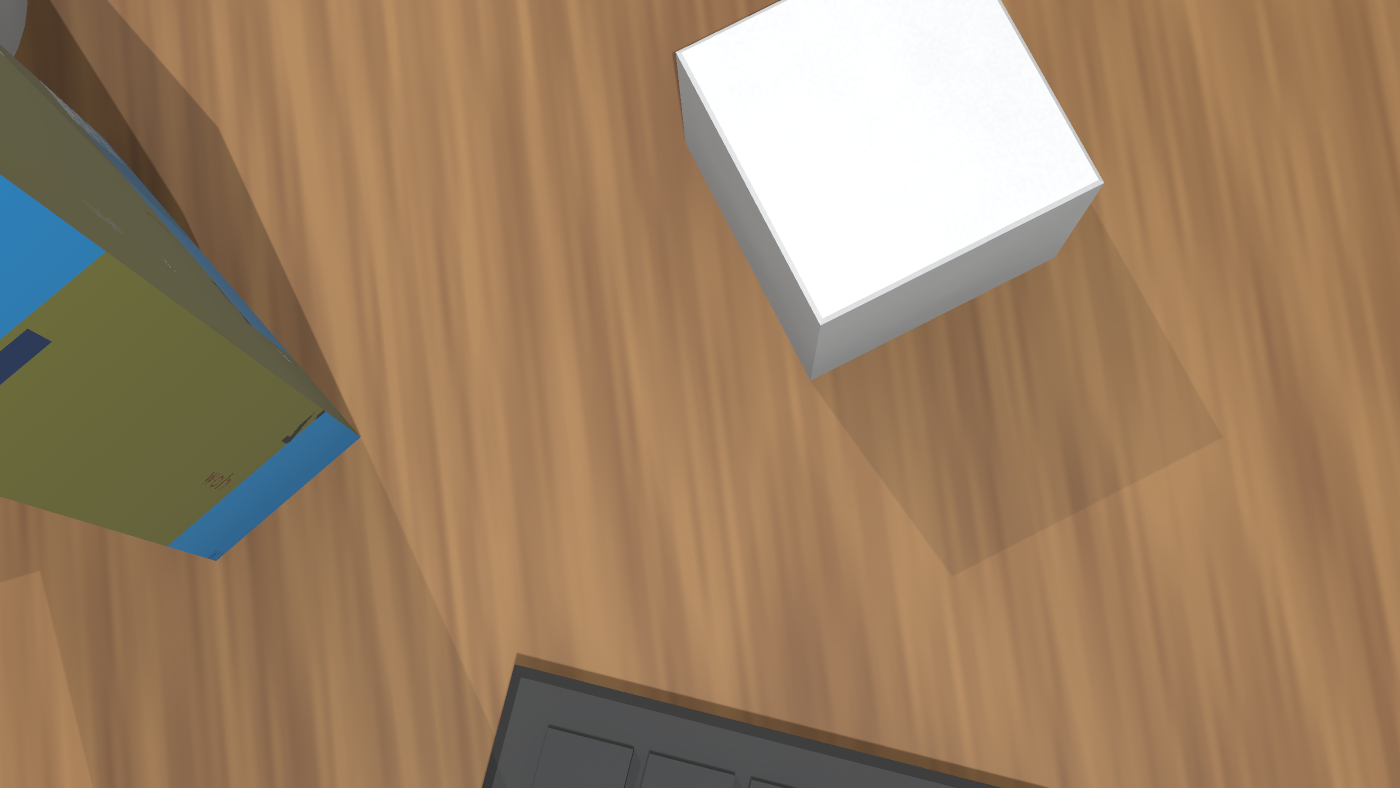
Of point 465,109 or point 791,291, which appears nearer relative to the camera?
point 791,291

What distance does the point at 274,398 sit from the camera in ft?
1.03

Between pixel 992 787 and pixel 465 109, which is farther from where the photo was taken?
pixel 465 109

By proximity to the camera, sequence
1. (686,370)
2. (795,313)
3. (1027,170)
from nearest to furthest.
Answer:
(1027,170) < (795,313) < (686,370)

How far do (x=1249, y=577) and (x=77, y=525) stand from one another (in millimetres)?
227

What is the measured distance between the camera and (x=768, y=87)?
325 mm

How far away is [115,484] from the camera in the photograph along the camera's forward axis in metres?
0.29

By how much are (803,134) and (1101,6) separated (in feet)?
0.30

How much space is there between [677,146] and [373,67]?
64 mm

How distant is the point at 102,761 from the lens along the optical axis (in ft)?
1.19

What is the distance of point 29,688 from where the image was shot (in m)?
0.36

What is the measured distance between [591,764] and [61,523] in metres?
0.12

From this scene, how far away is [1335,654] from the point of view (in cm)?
36.0

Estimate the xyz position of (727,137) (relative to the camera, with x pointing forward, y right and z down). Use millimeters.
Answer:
(324, 5, -44)

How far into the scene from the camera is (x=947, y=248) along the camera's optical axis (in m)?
0.32

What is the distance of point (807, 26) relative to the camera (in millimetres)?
327

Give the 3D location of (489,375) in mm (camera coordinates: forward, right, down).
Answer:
(373, -41, -4)

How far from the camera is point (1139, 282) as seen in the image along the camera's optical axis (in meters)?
0.37

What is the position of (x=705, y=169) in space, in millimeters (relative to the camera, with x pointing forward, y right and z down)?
(368, 1, -44)

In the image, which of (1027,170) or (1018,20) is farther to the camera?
(1018,20)

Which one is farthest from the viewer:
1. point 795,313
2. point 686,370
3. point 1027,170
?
point 686,370

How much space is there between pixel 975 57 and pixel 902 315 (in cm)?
5.1

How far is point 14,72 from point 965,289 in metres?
0.17
